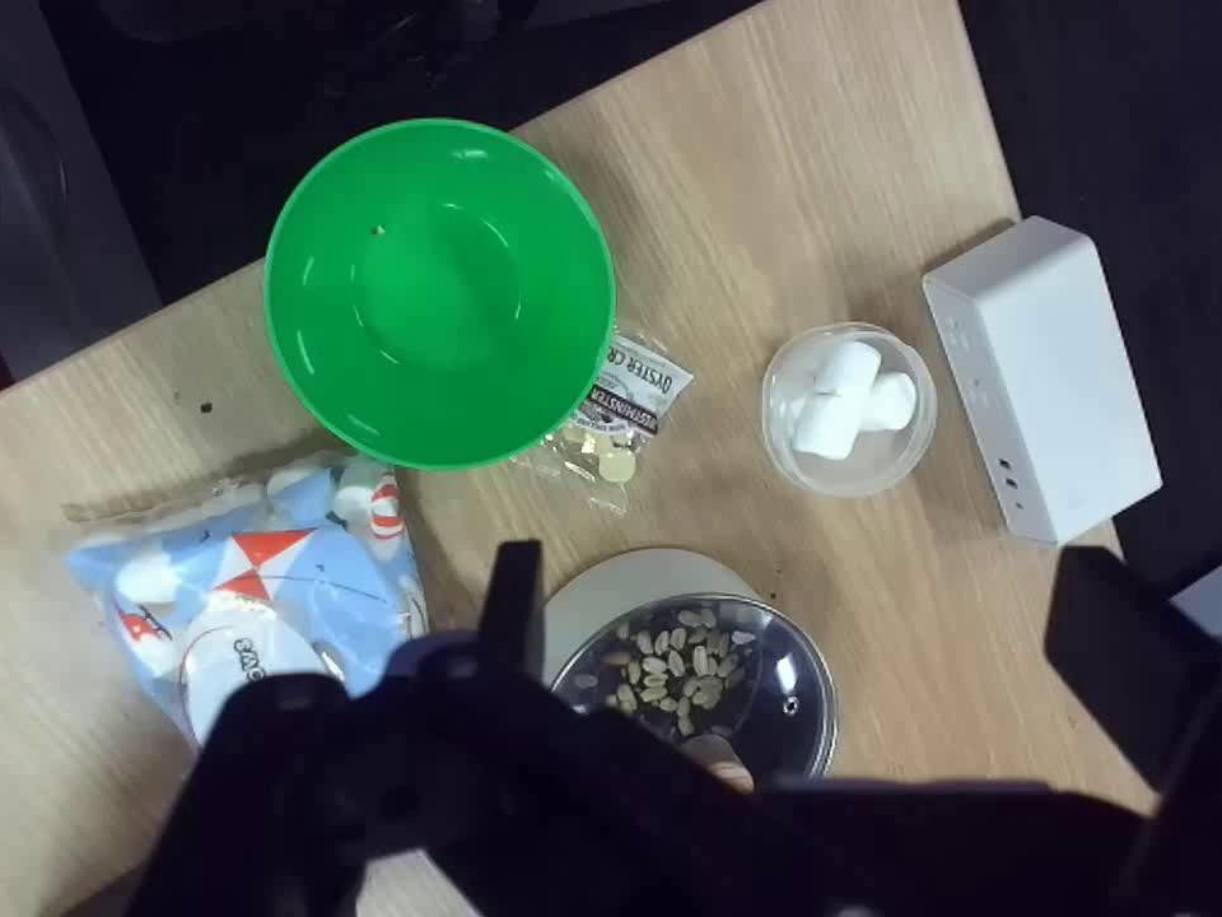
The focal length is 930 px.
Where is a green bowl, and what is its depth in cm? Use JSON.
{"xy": [441, 265], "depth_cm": 48.2}
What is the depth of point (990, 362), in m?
0.53
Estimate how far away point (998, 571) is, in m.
0.63
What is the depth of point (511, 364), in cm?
48.8
